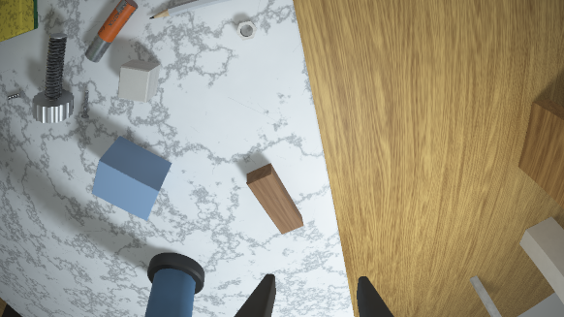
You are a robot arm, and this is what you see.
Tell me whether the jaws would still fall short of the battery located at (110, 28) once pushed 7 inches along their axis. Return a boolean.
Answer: False
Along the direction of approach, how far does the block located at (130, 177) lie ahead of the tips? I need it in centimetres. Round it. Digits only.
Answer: 8
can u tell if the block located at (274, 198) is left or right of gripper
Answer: left
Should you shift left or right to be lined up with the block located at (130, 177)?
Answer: left
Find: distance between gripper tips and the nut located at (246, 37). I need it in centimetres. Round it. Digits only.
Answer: 20
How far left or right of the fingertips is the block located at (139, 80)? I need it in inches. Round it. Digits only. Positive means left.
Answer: 6
